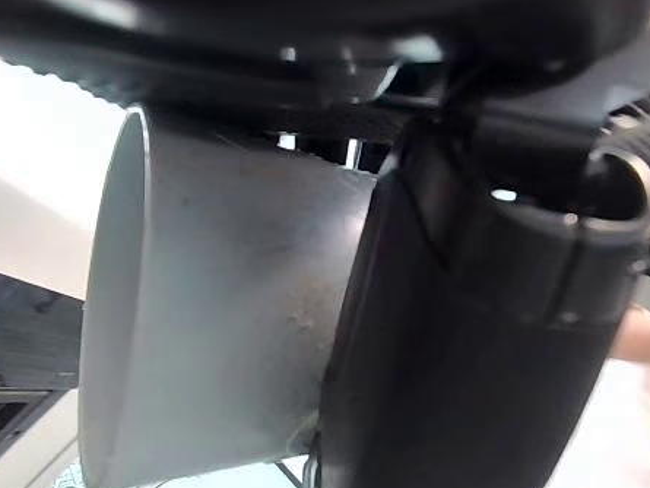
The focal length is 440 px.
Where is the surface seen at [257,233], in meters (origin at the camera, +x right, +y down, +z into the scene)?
(-0.012, -0.002, 0.081)

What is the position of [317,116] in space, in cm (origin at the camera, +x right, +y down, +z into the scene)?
(-0.1, -2.4, 8.4)

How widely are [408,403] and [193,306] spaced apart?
0.129ft

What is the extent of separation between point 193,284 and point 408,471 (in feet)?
0.15

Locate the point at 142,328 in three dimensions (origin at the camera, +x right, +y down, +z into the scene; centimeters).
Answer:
(-3.1, 1.4, 7.6)

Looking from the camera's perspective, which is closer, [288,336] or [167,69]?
[167,69]

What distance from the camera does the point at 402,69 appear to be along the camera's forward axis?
0.06 meters

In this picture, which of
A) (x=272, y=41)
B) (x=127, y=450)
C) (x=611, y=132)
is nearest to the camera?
(x=272, y=41)

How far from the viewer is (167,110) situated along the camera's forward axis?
0.272 ft

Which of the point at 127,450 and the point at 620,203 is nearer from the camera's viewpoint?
the point at 620,203

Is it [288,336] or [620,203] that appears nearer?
[620,203]

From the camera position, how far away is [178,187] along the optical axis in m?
0.08

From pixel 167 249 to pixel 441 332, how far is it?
0.05 meters

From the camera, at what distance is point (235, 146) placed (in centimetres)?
8.5

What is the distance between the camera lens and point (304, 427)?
9.1 cm

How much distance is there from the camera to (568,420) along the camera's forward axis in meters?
0.06

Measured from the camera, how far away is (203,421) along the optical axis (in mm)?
84

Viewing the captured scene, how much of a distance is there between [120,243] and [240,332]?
0.213 ft

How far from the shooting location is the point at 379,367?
0.06 m

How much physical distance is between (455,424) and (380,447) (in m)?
0.01

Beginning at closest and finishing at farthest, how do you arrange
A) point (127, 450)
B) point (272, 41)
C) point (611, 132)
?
point (272, 41) < point (127, 450) < point (611, 132)

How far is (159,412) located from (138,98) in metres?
0.06

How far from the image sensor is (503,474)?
2.42 inches
